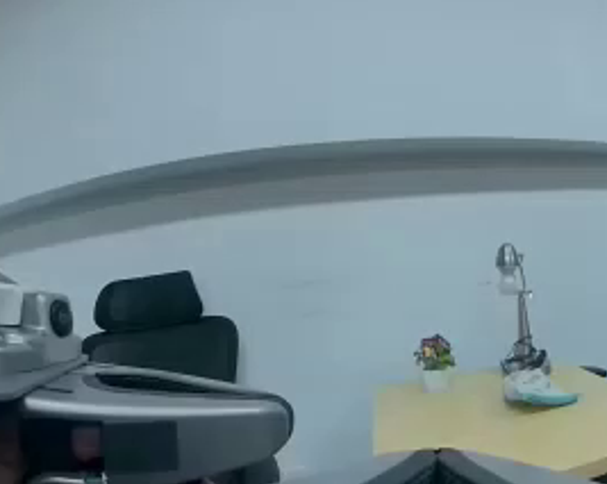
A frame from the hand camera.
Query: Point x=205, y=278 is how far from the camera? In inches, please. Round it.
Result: 49 in.
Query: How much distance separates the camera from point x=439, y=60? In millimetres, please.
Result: It's 1068 mm away.
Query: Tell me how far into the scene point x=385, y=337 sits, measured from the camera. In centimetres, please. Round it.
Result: It's 114 cm away.
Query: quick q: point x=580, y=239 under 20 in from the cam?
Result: No
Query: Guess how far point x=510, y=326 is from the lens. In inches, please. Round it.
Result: Estimated at 42 in.
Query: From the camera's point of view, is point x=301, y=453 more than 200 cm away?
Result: No
